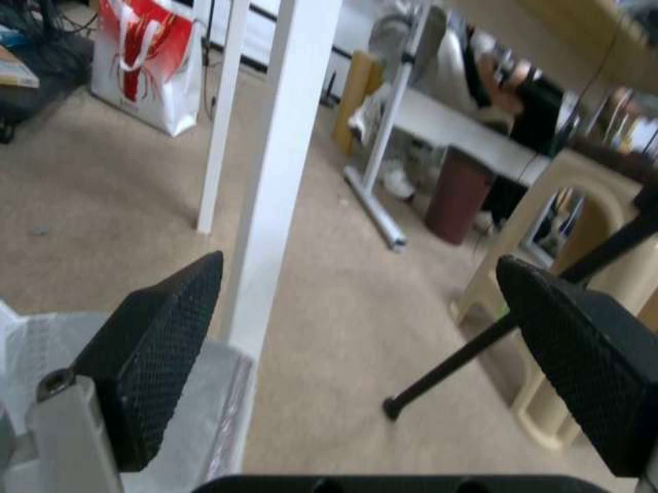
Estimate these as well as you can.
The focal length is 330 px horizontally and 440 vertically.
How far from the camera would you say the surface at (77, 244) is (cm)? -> Approx. 62 centimetres
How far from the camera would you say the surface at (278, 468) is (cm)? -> Approx. 46 centimetres
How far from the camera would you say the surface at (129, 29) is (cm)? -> Approx. 101 centimetres
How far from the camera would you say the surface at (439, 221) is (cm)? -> Approx. 148 centimetres
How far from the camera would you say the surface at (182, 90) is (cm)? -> Approx. 113 centimetres
